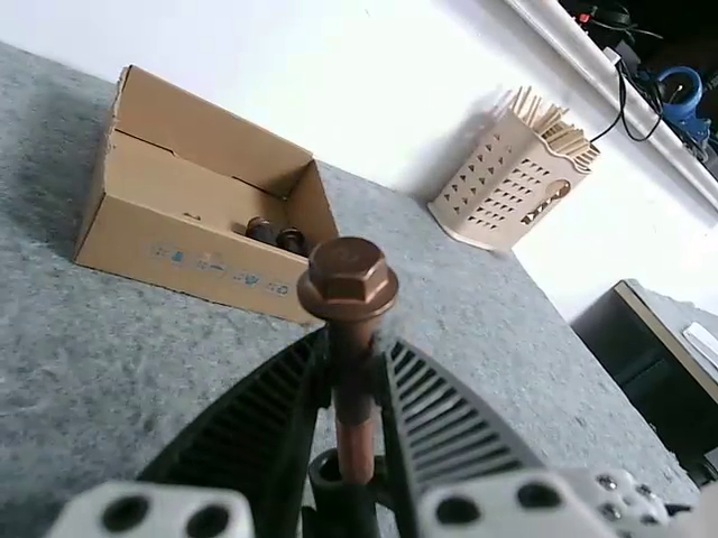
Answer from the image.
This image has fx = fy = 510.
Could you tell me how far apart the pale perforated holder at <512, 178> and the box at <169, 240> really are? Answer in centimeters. 46.5cm
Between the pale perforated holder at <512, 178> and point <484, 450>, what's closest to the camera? Point <484, 450>
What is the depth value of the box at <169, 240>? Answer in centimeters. 26.7cm
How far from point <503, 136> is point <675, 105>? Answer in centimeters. 33.0cm
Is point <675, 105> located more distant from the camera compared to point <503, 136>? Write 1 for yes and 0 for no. 1
